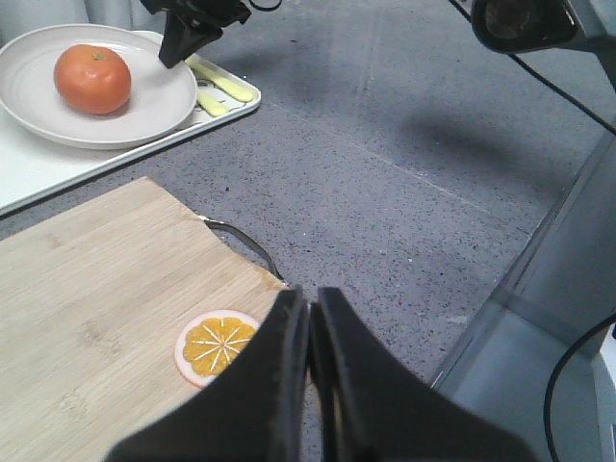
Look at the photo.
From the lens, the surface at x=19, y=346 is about 11.7 in away.
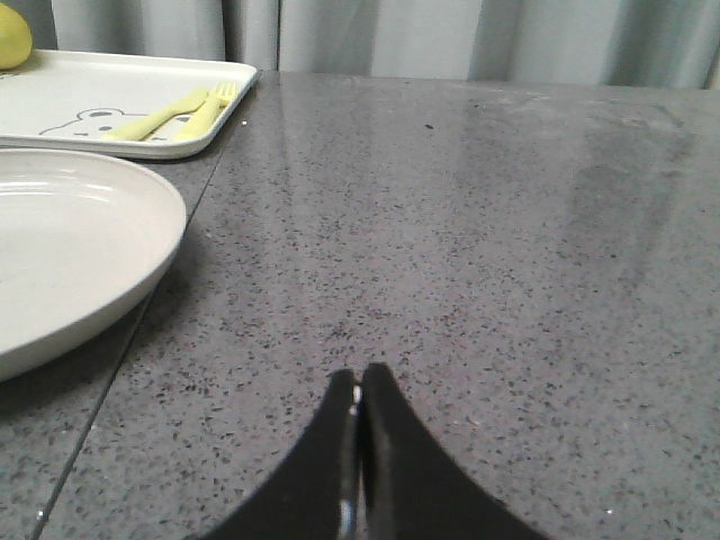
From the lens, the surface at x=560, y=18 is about 25.8 in away.
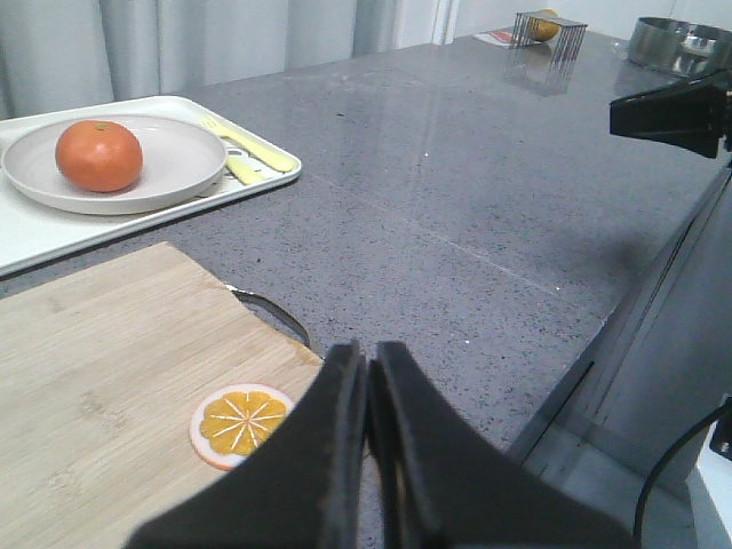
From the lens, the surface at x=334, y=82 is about 35.8 in away.
